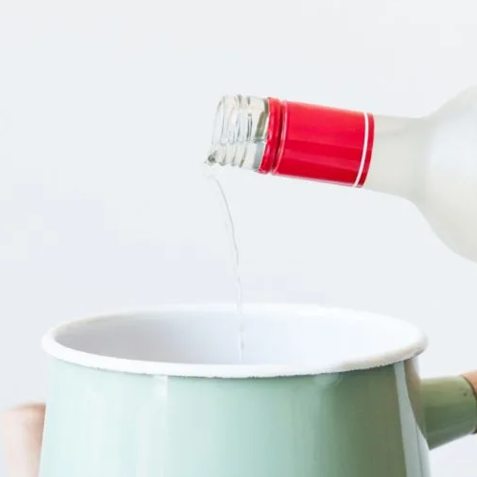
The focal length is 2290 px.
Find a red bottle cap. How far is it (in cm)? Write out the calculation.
Pixel: (318, 143)
Edges: (266, 134), (371, 152)
Apparent span = sqrt((371 - 266)^2 + (152 - 134)^2) = 107 px
Physical span: about 4.2 cm
Depth = focal length * physical span / apparent span = 2290 * 4.2 / 107 = 89.9 cm
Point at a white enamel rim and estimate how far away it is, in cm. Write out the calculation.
Pixel: (239, 371)
Edges: (42, 345), (425, 340)
Apparent span = sqrt((425 - 42)^2 + (345 - 340)^2) = 383 px
Physical span: about 15.0 cm
Depth = focal length * physical span / apparent span = 2290 * 15.0 / 383 = 89.7 cm
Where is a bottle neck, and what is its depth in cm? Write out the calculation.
Pixel: (317, 144)
Edges: (216, 127), (420, 159)
Apparent span = sqrt((420 - 216)^2 + (159 - 127)^2) = 206 px
Physical span: about 8.2 cm
Depth = focal length * physical span / apparent span = 2290 * 8.2 / 206 = 91.2 cm
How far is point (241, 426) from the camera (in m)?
0.879
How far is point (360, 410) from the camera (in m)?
0.896
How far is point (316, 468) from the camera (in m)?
0.885
